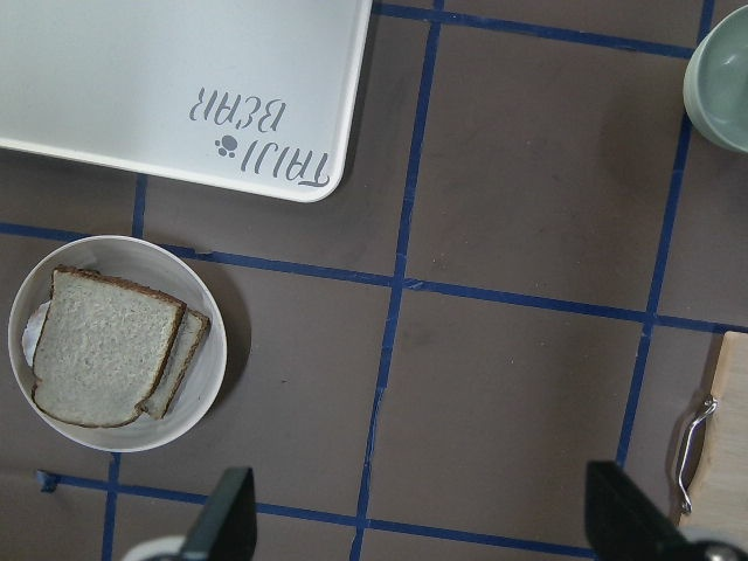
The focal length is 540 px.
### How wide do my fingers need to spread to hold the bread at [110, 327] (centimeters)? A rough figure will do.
11 cm

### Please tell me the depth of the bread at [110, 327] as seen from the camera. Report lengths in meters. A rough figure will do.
0.47 m

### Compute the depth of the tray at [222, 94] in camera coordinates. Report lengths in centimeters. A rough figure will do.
48 cm

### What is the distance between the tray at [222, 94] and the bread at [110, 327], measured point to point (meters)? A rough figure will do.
0.23 m

